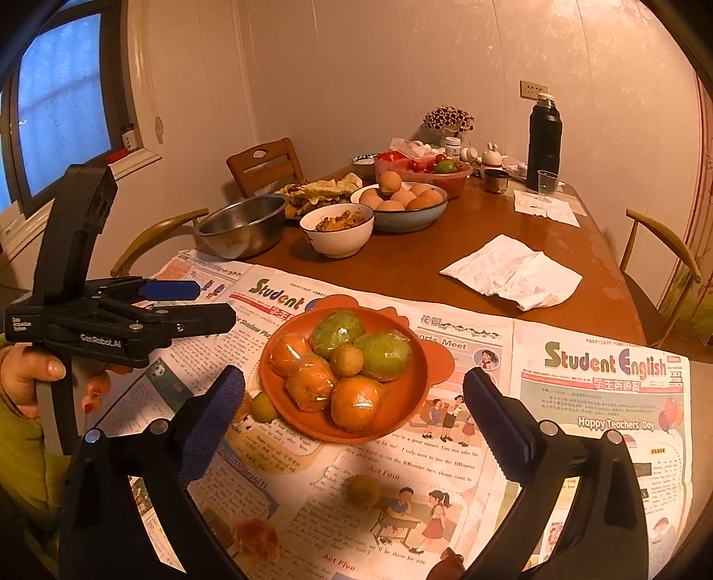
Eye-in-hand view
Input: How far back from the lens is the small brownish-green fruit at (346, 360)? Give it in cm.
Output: The small brownish-green fruit at (346, 360) sits 19.7 cm from the camera.
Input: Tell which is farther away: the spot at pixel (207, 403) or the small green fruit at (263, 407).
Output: Between the small green fruit at (263, 407) and the spot at pixel (207, 403), the one that lies farther from the camera is the small green fruit at (263, 407).
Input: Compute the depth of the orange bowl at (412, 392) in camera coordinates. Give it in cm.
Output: Along the camera's viewing axis, the orange bowl at (412, 392) is 21.0 cm out.
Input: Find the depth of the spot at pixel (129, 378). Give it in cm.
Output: Along the camera's viewing axis, the spot at pixel (129, 378) is 25.6 cm out.
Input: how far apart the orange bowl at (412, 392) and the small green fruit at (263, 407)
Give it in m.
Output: The distance from the orange bowl at (412, 392) to the small green fruit at (263, 407) is 0.123 m.
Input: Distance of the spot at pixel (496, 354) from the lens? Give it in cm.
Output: The range from the camera to the spot at pixel (496, 354) is 23.8 cm.
